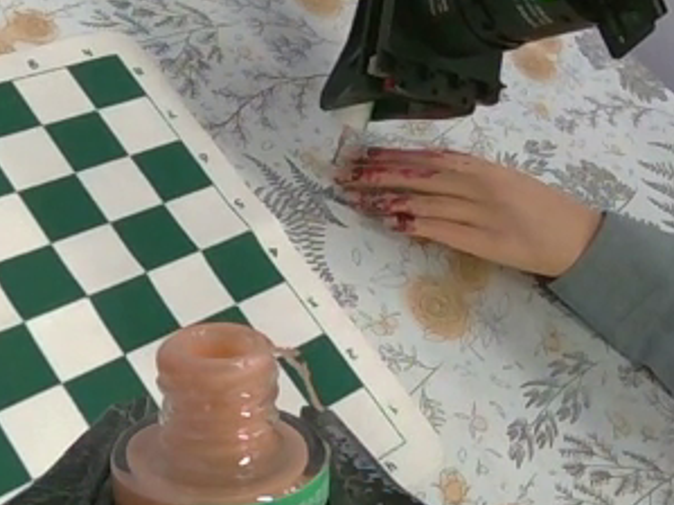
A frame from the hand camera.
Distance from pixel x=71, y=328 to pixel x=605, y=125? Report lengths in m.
Approximately 0.471 metres.

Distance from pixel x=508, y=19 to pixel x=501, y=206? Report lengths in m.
Approximately 0.163 metres.

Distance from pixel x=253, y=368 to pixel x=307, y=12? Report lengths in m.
Approximately 0.632 metres.

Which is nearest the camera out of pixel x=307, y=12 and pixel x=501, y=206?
Pixel x=501, y=206.

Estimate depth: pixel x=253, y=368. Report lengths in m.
Approximately 0.103 metres.

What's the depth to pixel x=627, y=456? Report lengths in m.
Approximately 0.581 metres.

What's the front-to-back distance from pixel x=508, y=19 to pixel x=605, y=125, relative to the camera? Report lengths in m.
Approximately 0.310 metres.

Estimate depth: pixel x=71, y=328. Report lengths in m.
Approximately 0.474 metres.

